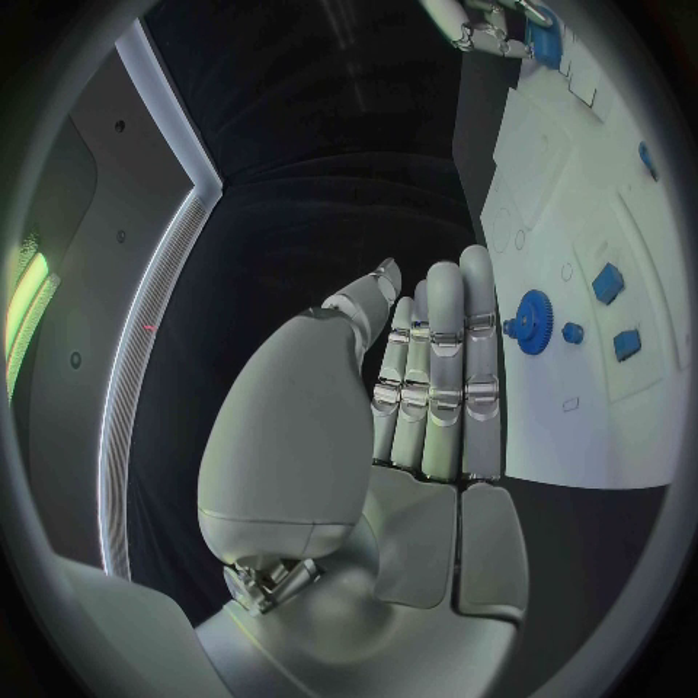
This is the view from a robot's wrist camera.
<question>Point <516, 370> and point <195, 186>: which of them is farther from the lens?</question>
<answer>Point <195, 186></answer>
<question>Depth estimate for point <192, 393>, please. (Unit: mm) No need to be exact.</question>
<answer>732 millimetres</answer>
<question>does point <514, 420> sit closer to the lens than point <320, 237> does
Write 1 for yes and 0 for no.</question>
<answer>1</answer>
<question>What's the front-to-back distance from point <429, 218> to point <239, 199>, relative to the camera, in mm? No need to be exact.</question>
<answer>461 millimetres</answer>
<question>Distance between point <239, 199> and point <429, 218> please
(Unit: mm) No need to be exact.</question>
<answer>1300 millimetres</answer>
